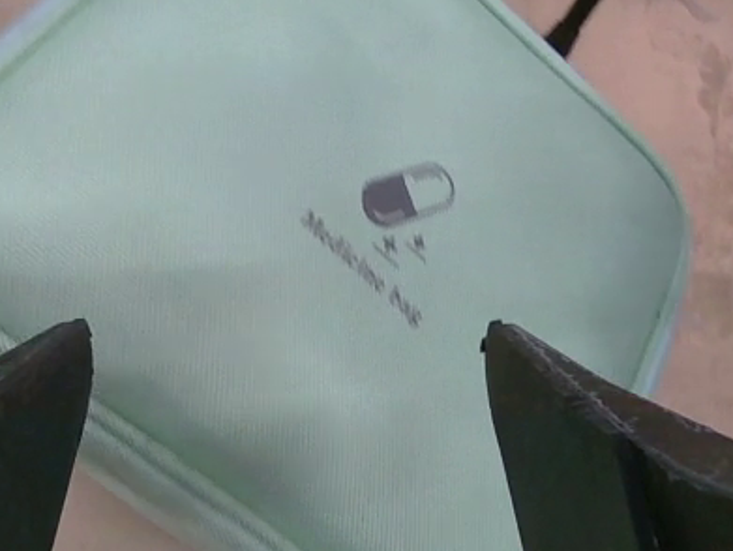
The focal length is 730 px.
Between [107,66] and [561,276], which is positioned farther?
[561,276]

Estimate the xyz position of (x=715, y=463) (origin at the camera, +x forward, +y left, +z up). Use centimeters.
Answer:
(8.2, -3.7, -2.0)

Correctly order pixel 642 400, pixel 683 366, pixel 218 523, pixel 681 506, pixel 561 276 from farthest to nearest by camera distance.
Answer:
pixel 683 366
pixel 561 276
pixel 218 523
pixel 642 400
pixel 681 506

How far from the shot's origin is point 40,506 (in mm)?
120

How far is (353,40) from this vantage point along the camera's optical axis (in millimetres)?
256

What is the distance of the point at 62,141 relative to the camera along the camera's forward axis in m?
0.20

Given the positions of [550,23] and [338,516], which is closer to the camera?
[338,516]

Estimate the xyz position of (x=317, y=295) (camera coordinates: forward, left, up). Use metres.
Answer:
(0.229, 0.015, -0.006)

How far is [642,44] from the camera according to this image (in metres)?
0.48

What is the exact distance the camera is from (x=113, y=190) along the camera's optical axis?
0.672 ft

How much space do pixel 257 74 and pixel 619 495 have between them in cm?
18.5

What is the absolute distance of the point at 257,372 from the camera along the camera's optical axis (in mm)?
216

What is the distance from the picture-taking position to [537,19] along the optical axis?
17.26 inches

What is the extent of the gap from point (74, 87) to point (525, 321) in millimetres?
171

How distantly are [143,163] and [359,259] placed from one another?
74 millimetres

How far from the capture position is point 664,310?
305mm

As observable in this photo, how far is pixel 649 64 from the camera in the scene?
480mm

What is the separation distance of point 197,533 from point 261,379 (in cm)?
4.7

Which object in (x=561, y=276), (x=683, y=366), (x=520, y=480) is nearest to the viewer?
(x=520, y=480)

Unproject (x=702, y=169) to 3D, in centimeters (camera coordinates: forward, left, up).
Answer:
(48.4, -21.9, 7.0)

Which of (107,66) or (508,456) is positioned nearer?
(508,456)

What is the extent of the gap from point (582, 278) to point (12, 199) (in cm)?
20.3

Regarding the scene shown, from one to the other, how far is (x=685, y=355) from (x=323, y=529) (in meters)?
0.30
